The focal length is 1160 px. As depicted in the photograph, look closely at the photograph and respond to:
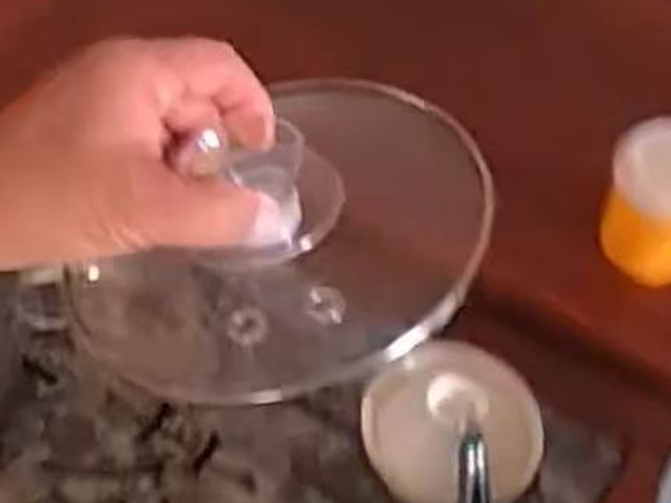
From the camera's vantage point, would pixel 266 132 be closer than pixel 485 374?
Yes

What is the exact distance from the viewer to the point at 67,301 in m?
0.684

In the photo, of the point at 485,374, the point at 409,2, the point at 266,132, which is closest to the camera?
the point at 266,132

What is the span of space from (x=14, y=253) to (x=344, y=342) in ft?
1.131

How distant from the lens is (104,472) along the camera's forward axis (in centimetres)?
65.0

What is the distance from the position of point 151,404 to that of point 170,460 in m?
0.036

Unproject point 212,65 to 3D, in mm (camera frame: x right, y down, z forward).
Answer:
(-42, -63, 391)

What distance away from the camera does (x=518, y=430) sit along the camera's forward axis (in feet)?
2.048

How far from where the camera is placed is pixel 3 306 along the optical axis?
26.74 inches

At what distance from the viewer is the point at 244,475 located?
2.143 ft

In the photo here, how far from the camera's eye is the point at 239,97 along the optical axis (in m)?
0.401

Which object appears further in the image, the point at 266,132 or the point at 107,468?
the point at 107,468

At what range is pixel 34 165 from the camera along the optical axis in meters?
0.362

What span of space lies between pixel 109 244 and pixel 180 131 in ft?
0.214

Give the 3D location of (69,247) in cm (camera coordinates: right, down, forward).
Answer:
(-8.4, -0.1, 36.0)

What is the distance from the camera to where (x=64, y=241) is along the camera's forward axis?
358 millimetres

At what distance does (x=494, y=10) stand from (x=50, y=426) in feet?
1.708

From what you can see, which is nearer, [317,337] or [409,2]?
[317,337]

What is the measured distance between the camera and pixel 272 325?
68.9 cm

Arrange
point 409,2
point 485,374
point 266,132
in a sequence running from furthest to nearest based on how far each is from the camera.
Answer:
point 409,2
point 485,374
point 266,132

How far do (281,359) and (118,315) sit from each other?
0.101 m

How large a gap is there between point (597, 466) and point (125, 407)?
26.6 centimetres

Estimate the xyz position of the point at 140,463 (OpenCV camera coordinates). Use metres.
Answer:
(-0.112, 0.122, 0.661)
